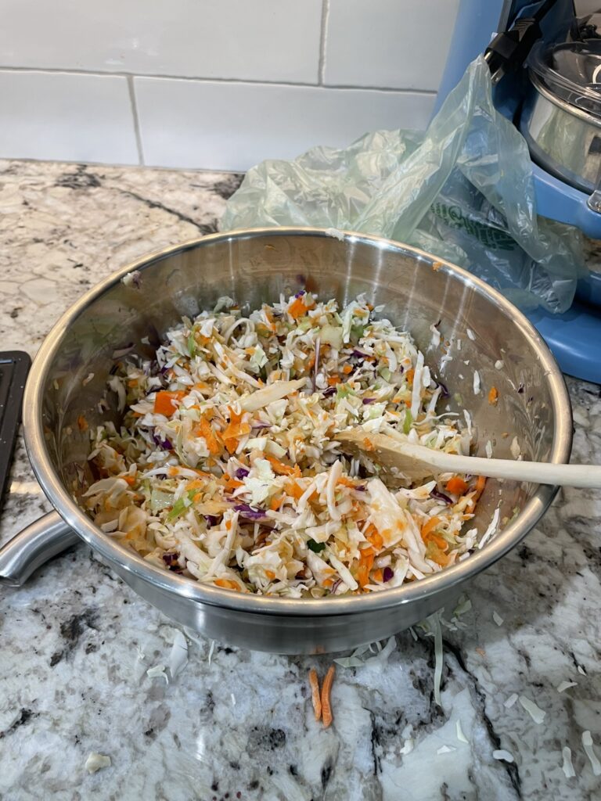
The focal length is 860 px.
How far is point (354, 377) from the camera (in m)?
0.52
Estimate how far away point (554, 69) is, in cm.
49.2
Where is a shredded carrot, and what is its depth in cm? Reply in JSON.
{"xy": [327, 697], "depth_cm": 40.1}
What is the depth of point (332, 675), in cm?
40.7
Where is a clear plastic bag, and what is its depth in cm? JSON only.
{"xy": [432, 198], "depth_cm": 54.7}
